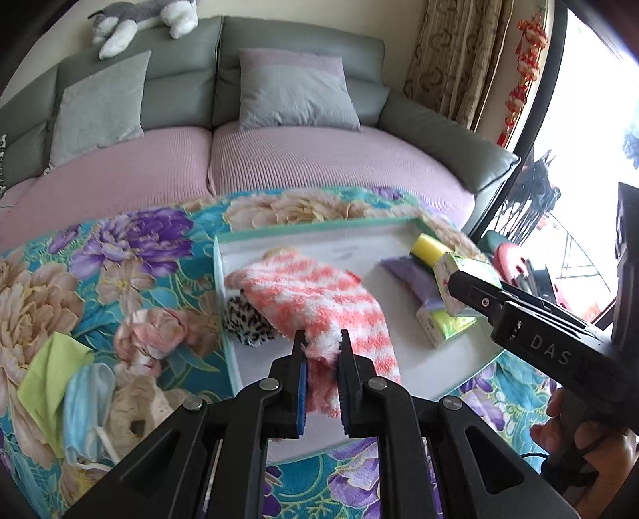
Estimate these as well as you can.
Find the depth of the point at (356, 482). Roughly is fine. approx. 143 mm
Identify the one closer to the camera: the point at (315, 139) or the point at (447, 163). the point at (315, 139)
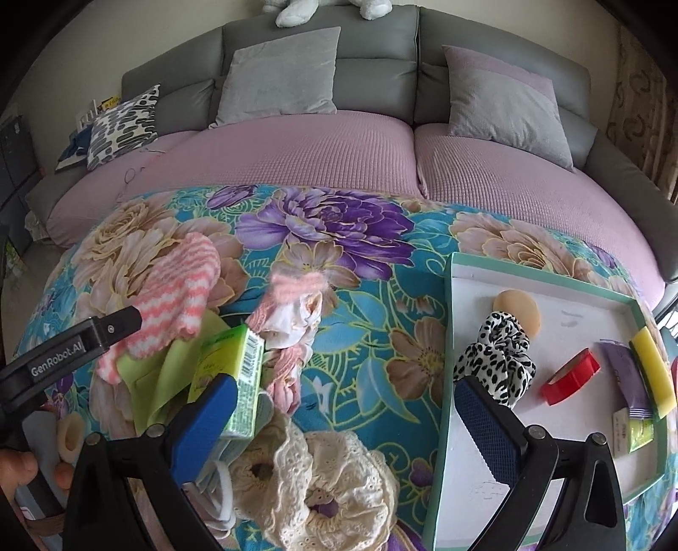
Find the depth of the point at (418, 474). Roughly is fine. approx. 138 mm
Identify the one closer to the camera: the point at (384, 357) or the point at (256, 86). the point at (384, 357)
